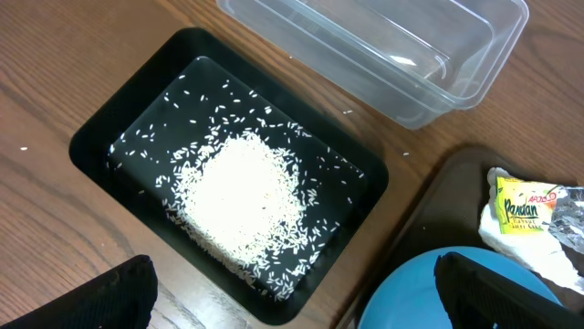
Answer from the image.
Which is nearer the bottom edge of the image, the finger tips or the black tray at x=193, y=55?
the finger tips
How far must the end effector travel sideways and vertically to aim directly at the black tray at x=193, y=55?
11.6 centimetres left, 3.6 centimetres up
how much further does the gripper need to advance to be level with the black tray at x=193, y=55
29.1 centimetres
